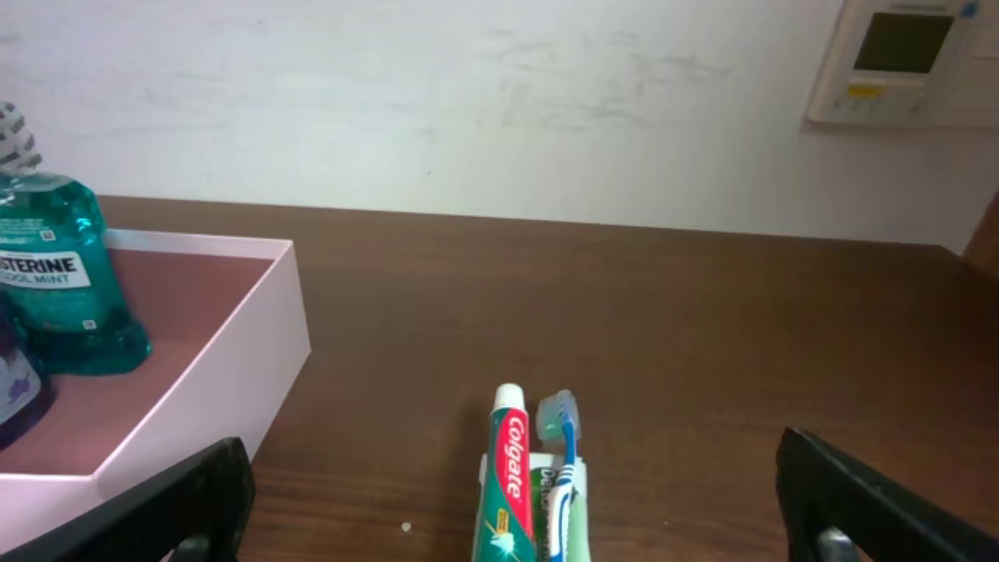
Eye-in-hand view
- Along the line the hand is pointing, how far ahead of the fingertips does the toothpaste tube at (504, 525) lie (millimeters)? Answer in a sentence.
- The approach-axis offset between the TCP and the toothpaste tube at (504, 525) is 82 millimeters.
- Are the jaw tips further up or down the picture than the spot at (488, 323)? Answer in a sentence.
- The jaw tips are further down in the picture.
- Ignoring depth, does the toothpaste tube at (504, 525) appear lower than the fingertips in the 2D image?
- Yes.
